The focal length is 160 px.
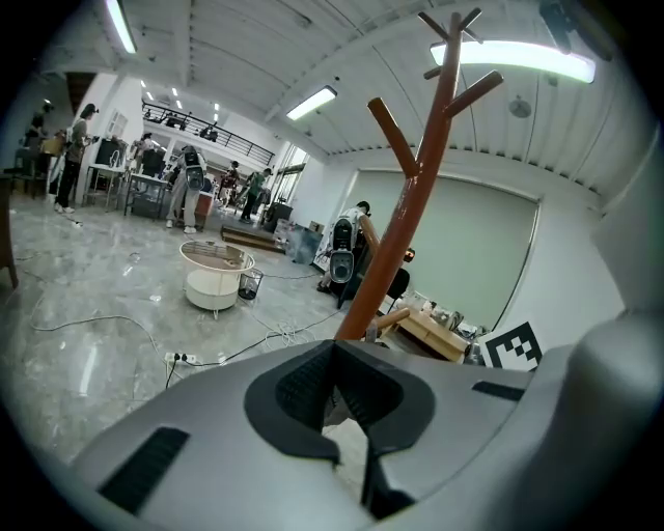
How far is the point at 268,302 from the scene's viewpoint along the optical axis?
1.590 meters

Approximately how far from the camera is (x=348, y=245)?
2105mm

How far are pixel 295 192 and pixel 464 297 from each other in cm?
499.6

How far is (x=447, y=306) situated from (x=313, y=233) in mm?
2769

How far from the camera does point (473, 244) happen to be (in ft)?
5.726

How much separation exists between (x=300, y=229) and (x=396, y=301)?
7.652 feet

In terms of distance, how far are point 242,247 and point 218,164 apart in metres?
6.350

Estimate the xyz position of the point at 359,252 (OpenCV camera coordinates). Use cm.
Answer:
(39.9, -18.6, 224.7)

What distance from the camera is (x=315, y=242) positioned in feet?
11.143

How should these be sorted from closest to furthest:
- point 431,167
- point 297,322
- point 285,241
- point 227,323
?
point 431,167 → point 227,323 → point 297,322 → point 285,241

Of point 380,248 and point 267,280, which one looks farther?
point 267,280

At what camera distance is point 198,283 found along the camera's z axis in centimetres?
99.4

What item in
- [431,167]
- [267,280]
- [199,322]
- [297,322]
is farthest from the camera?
[267,280]

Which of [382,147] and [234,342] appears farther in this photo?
[382,147]

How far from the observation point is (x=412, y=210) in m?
0.156

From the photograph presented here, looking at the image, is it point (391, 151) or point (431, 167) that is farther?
point (391, 151)

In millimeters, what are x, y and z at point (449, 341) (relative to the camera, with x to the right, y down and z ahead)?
(1217, 792, 1305)

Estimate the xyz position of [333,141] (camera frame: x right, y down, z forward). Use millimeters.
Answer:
(36, -2771, 2975)

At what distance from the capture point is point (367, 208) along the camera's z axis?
7.334 feet

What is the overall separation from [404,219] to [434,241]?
250.0 centimetres

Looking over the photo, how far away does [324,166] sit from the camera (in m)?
3.861

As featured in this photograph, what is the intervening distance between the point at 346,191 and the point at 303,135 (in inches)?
68.69

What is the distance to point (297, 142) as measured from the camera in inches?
121.84
